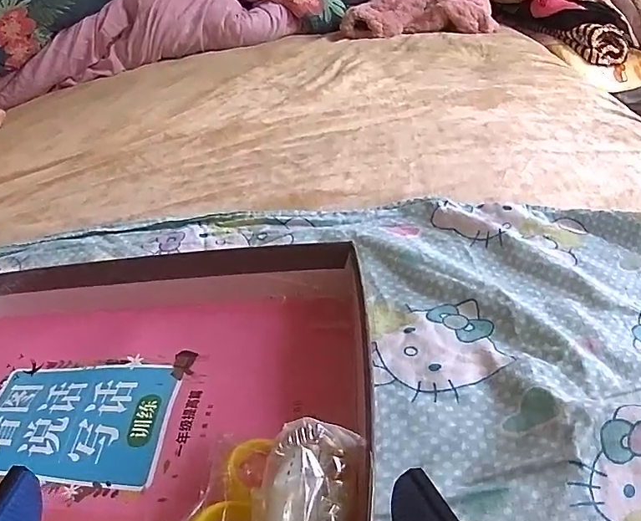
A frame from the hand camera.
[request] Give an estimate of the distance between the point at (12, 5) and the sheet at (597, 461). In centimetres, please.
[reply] The sheet at (597, 461) lies at a distance from the point at (12, 5) of about 154.2 cm.
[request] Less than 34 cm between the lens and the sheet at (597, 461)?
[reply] yes
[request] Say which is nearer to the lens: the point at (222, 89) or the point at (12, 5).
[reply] In the comparison between the point at (222, 89) and the point at (12, 5), the closer to the camera is the point at (222, 89).
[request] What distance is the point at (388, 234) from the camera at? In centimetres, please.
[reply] The photo places the point at (388, 234) at a depth of 37.6 cm.
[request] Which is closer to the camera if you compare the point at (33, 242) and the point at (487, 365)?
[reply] Between the point at (33, 242) and the point at (487, 365), the one closer to the camera is the point at (487, 365).
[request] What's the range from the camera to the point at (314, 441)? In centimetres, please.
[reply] The point at (314, 441) is at a depth of 18.1 cm.
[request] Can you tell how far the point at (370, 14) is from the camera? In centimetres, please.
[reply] In camera coordinates, the point at (370, 14) has a depth of 123.3 cm.
